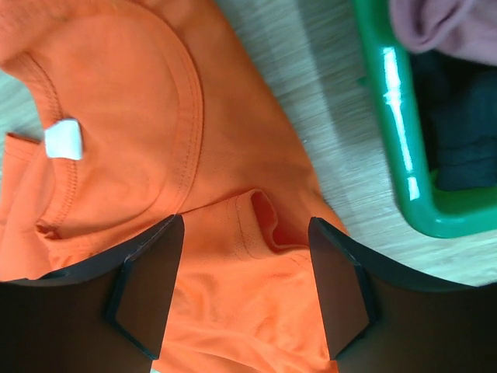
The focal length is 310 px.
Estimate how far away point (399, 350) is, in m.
0.064
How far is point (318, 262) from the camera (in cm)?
13.0
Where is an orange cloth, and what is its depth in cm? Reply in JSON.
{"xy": [189, 136], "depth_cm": 16.7}
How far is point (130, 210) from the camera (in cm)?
20.1
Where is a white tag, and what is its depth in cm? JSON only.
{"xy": [63, 136], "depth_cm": 17.4}
